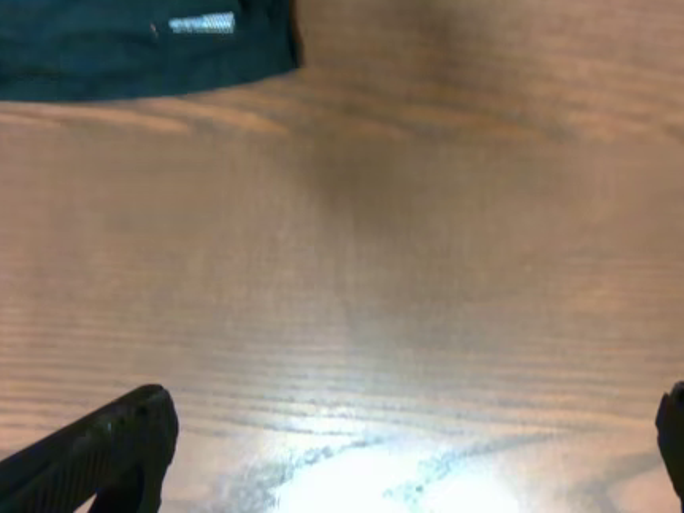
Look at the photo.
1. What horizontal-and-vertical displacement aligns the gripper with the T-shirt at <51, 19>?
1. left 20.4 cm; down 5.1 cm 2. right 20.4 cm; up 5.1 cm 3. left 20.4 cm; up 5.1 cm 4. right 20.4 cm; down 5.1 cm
3. left 20.4 cm; up 5.1 cm
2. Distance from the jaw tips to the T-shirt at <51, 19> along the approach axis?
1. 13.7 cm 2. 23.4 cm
2. 23.4 cm
